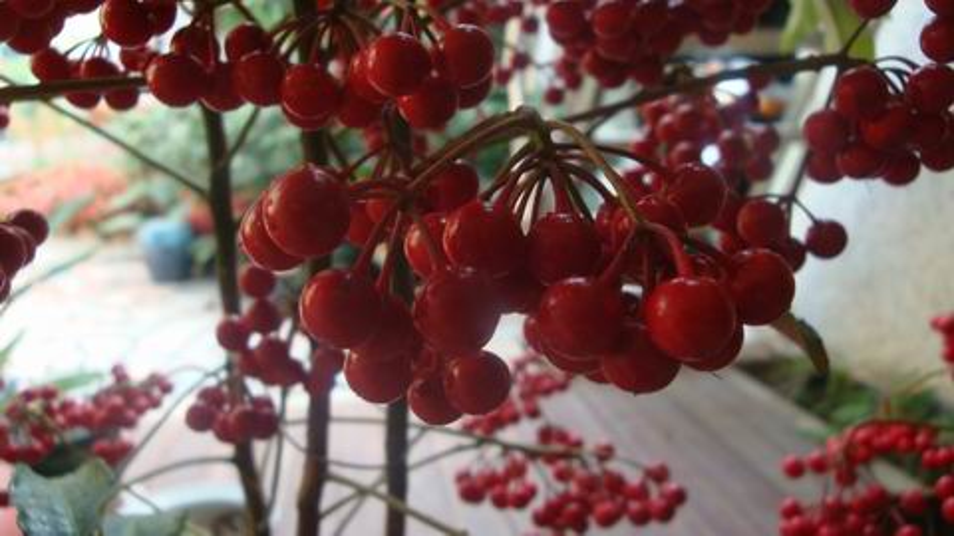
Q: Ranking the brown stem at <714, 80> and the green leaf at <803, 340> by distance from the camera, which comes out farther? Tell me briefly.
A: That's the brown stem.
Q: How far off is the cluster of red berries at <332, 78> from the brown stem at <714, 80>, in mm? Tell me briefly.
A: About 57 millimeters apart.
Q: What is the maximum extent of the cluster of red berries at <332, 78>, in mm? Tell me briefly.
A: Best guess, 37 millimeters.
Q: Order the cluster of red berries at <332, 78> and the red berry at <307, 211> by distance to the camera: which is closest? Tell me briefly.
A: The red berry is closest.
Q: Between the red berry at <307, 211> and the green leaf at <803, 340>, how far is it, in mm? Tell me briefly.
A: Looks like 56 millimeters.
